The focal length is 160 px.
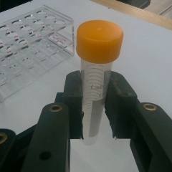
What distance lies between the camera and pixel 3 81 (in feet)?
0.717

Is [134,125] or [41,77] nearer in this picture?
[134,125]

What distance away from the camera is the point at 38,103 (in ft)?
0.755

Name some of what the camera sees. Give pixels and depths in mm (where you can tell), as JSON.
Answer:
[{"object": "orange-capped tube", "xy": [95, 89], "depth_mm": 82}, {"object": "clear rack", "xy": [16, 50]}]

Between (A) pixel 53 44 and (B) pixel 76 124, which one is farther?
(A) pixel 53 44

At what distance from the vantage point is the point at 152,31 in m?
0.364

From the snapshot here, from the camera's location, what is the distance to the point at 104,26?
0.065 meters

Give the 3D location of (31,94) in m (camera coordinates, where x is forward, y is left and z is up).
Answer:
(0.240, 0.084, -0.014)

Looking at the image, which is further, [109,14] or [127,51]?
[109,14]

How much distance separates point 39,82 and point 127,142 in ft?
0.532

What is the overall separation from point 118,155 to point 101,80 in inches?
5.61

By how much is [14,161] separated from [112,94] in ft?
0.179

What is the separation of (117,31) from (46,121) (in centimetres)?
4.7

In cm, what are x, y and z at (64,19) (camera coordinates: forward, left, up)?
(24.5, 3.5, 10.6)

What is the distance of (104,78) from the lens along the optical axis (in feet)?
0.255

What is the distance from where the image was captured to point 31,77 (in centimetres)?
25.5

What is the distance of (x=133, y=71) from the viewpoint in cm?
27.9

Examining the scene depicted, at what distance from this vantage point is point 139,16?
45.4 centimetres
